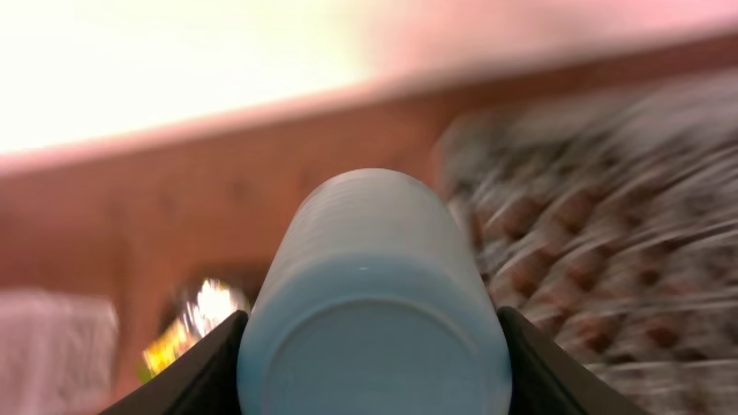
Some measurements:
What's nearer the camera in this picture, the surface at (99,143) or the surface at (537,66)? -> the surface at (537,66)
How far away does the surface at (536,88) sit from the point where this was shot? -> 419 mm
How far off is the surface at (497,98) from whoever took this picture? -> 427 mm
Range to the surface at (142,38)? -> 349 mm
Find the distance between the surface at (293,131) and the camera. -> 479 mm
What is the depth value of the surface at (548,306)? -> 355 mm
